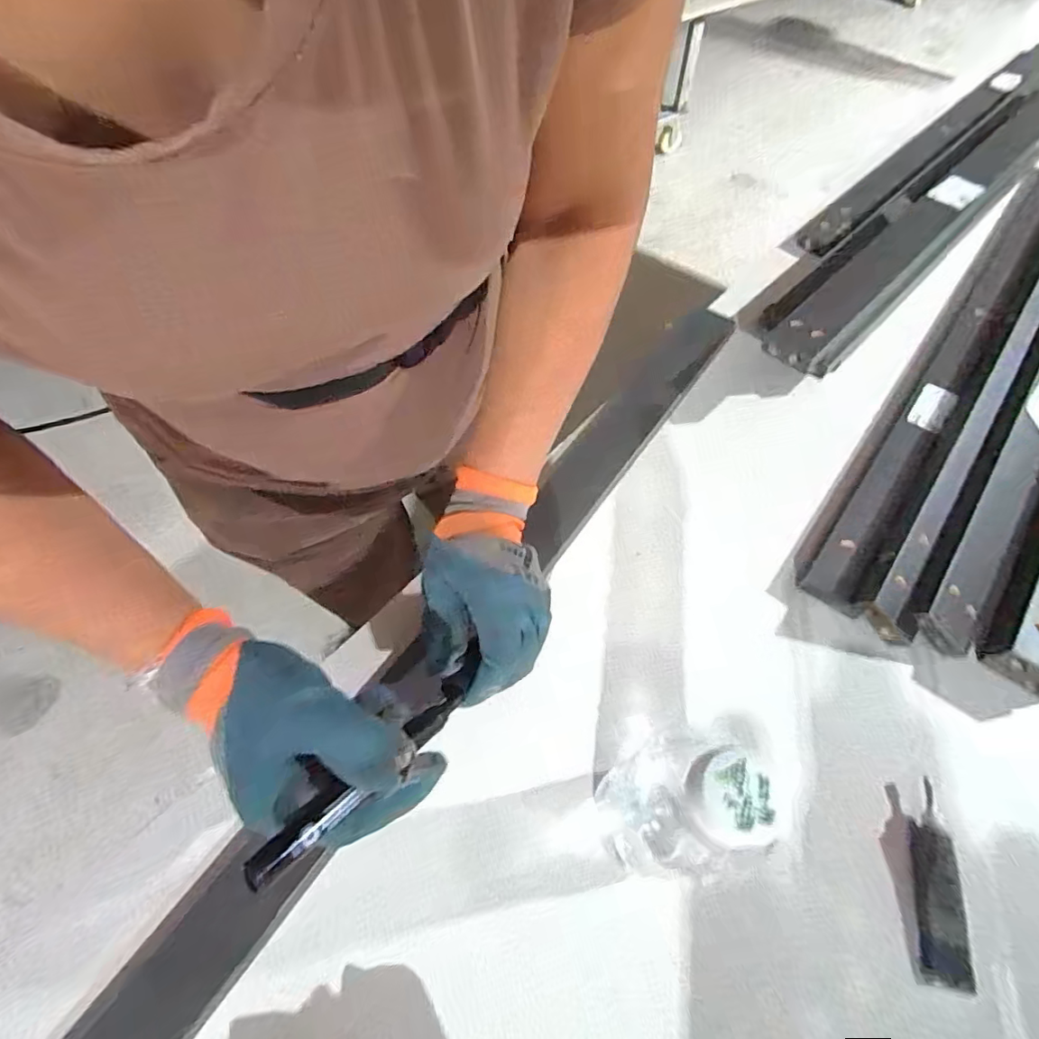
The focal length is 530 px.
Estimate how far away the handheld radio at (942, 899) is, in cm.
33.9
